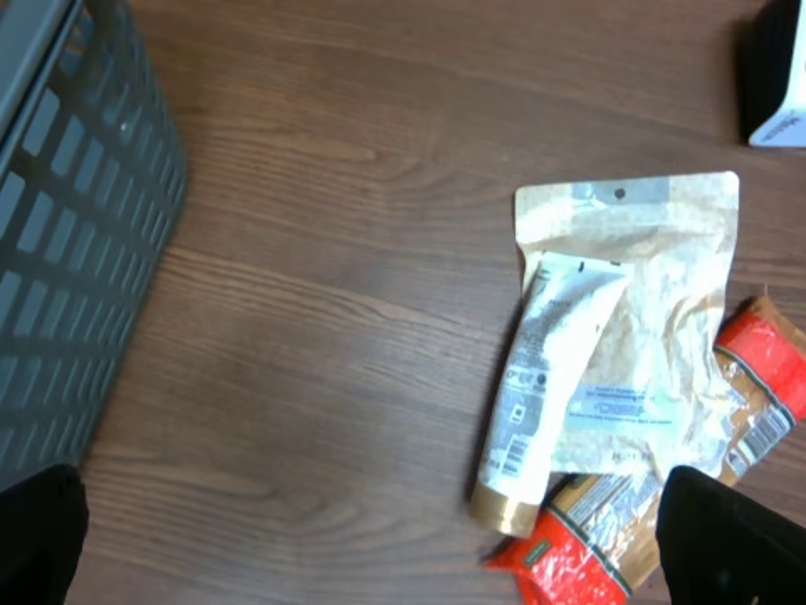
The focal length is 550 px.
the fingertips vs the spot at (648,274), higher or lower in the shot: lower
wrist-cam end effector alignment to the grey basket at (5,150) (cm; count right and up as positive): -12, 4
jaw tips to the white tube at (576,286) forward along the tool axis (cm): 30
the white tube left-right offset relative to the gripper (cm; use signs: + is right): 16
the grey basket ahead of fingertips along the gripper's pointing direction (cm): 12
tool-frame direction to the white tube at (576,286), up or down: down
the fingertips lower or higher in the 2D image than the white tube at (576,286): lower
